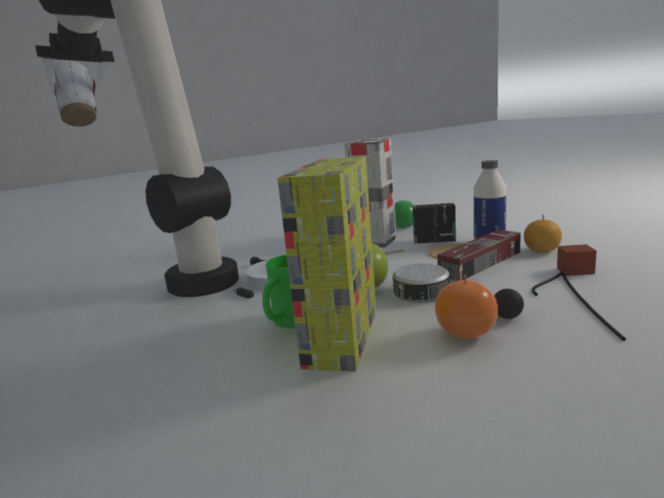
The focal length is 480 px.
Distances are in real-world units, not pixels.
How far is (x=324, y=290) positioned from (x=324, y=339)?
0.060 metres

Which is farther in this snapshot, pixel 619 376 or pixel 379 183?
pixel 379 183

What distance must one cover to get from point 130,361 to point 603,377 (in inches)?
21.44

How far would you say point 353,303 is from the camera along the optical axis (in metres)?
0.528

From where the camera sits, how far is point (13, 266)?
3.646 feet

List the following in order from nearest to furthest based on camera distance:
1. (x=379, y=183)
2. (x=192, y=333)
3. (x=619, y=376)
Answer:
(x=619, y=376) → (x=192, y=333) → (x=379, y=183)

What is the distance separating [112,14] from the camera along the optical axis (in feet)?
2.627

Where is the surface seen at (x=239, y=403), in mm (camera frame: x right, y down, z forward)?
(-96, 160, 494)

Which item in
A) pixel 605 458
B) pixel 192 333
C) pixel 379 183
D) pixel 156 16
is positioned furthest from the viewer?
pixel 379 183

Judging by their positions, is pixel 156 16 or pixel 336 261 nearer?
pixel 336 261

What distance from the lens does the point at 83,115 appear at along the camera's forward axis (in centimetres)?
98.0

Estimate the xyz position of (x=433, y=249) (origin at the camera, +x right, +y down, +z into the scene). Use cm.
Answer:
(19.9, 0.1, 93.4)

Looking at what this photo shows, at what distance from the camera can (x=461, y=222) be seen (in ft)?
3.705

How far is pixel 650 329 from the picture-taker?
0.564 metres

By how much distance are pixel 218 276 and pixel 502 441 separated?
542mm

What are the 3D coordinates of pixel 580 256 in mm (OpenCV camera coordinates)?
(386, 12, 740)

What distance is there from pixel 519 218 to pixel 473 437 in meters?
0.808

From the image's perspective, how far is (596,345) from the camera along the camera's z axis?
21.30 inches

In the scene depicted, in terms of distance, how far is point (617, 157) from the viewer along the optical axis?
1911 mm

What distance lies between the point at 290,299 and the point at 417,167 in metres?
1.649

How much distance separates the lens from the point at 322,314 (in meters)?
0.522

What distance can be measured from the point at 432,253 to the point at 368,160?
223 millimetres
